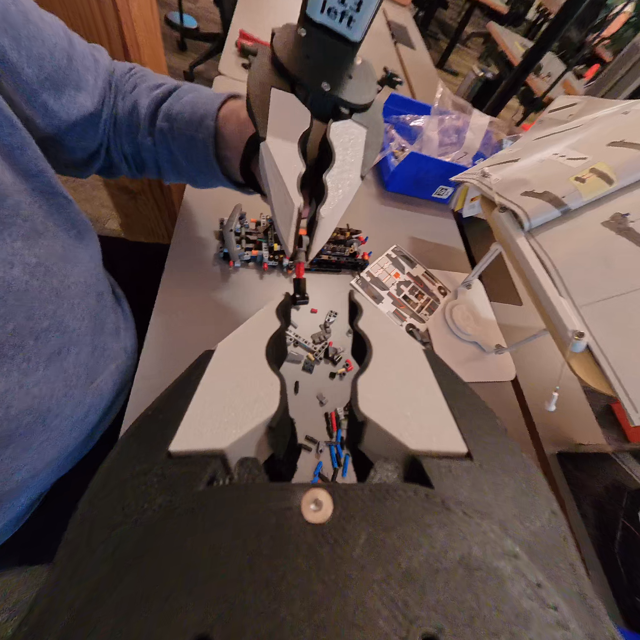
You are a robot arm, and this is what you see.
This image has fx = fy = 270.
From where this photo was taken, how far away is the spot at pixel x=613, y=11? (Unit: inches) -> About 140.3 inches from the camera.
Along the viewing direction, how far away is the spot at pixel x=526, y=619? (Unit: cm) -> Roughly 3.8 centimeters.
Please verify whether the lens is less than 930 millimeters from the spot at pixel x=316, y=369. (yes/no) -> Yes.
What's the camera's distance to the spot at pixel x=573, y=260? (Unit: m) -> I'd estimate 0.322 meters.
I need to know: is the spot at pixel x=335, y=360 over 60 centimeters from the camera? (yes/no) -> No.
